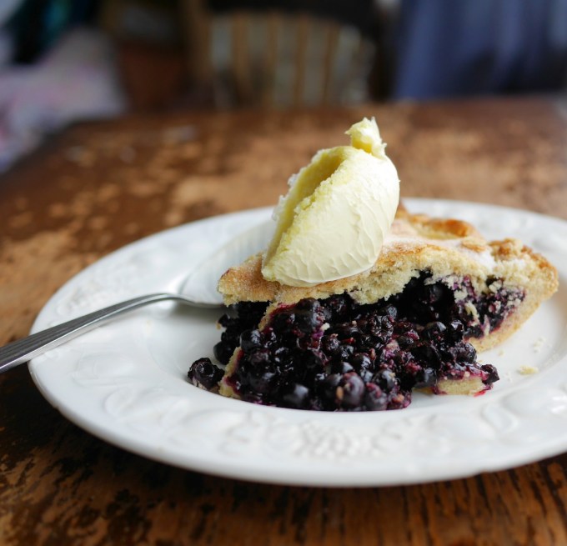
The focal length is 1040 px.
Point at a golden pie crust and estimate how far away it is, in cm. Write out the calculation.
Location: (408, 263)
Edge pixels: (221, 278), (551, 266)
Span in pixels = √((551 − 221)² + (278 − 266)²) = 330 px
Real span ≈ 11.3 cm
Depth = focal length × real span / span in pixels = 1040 × 11.3 / 330 = 35.6 cm
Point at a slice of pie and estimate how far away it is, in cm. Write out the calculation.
Location: (378, 322)
Edge pixels: (188, 374), (556, 274)
Span in pixels = √((556 − 188)² + (374 − 274)²) = 381 px
Real span ≈ 12.7 cm
Depth = focal length × real span / span in pixels = 1040 × 12.7 / 381 = 34.7 cm
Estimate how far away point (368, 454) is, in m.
0.27
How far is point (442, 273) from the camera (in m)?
0.35
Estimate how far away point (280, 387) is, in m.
0.32
